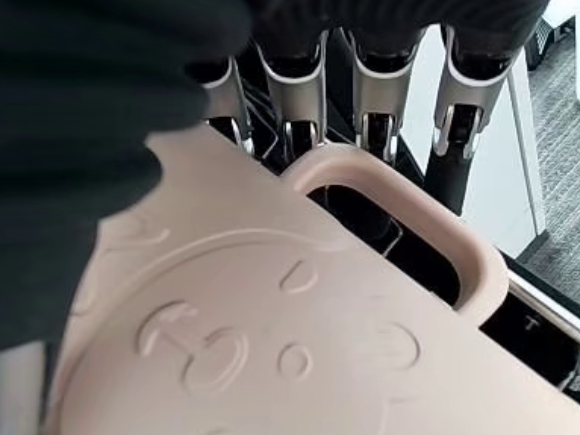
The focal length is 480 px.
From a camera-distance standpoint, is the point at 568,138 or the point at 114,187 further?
the point at 568,138

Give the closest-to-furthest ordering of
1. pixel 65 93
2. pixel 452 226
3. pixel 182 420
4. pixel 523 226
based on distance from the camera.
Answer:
pixel 65 93 < pixel 182 420 < pixel 452 226 < pixel 523 226

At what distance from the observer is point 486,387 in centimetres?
9.0

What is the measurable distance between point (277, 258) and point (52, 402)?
0.04 metres

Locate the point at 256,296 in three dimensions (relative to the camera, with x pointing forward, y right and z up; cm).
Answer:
(9.0, -0.6, -1.5)

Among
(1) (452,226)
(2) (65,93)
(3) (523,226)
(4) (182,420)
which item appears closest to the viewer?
(2) (65,93)

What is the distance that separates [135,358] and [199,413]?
14mm

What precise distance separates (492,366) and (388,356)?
24 millimetres

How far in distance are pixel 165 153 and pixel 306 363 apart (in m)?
0.05

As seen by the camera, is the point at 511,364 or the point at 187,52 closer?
the point at 187,52

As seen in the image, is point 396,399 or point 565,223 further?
point 565,223

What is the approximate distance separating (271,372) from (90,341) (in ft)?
0.10

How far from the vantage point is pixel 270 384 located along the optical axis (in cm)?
8.4

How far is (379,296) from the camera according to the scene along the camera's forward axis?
0.09 m

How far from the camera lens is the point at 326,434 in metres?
0.08

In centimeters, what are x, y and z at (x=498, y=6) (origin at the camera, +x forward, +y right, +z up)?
(8.1, 3.6, 3.6)

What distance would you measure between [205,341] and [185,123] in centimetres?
4.1

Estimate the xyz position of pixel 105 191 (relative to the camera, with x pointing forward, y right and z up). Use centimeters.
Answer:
(5.6, -2.0, 0.3)

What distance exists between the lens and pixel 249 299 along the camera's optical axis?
89 mm

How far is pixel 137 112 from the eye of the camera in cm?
5.0

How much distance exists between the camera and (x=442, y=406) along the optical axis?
0.282ft

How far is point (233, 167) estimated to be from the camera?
0.328ft

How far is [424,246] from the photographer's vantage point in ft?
0.42
